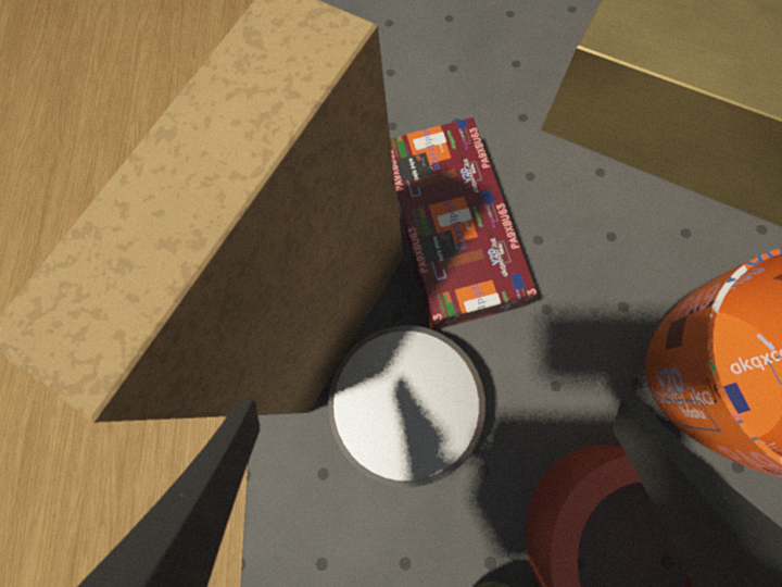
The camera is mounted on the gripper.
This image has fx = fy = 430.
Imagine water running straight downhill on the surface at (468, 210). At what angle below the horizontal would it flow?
0°.
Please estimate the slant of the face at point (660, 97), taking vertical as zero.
0°.
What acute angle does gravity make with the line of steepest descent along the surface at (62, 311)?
90°.
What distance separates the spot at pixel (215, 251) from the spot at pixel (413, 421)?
15.6 cm.
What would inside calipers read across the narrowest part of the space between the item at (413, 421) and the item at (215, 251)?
0.7 cm.
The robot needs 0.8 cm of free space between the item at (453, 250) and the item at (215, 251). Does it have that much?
No.
